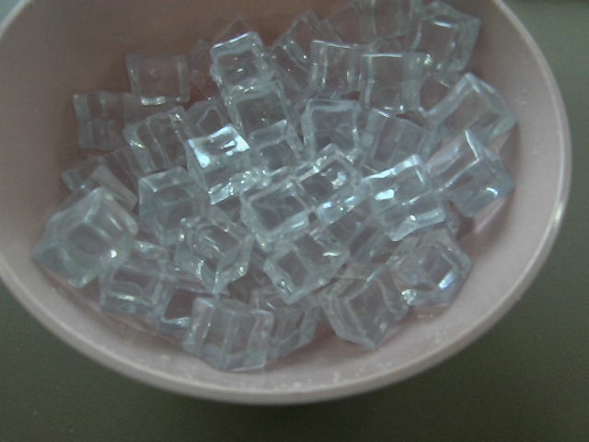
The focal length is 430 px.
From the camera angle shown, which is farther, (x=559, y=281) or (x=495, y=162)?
(x=559, y=281)

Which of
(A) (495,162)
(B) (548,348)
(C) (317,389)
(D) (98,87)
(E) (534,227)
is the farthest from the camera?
(B) (548,348)

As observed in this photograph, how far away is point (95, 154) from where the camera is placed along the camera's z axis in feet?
0.57

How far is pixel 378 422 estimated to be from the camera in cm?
19.5

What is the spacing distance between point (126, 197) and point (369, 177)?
9.2cm

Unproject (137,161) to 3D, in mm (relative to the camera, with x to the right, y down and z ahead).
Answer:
(-63, -25, 172)

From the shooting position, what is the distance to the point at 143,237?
15.7 centimetres

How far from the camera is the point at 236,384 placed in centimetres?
11.3

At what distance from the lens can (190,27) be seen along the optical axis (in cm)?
19.3

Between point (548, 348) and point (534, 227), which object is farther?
point (548, 348)

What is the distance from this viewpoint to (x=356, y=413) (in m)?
0.20

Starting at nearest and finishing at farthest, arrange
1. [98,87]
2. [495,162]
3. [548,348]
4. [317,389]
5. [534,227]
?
[317,389] → [534,227] → [495,162] → [98,87] → [548,348]

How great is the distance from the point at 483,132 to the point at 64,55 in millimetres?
171

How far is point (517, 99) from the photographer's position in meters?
0.17

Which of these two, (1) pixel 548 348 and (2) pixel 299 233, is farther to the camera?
(1) pixel 548 348

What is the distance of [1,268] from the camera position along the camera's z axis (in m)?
0.11

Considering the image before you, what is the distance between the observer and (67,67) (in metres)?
0.17

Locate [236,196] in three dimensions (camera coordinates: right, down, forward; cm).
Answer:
(-2.3, -1.1, 16.7)

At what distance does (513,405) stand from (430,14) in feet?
0.60

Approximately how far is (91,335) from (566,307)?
227 mm

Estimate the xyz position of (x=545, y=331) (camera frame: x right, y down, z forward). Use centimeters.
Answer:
(12.8, 5.5, 21.9)

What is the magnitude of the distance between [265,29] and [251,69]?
0.03m

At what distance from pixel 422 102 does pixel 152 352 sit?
5.67 inches
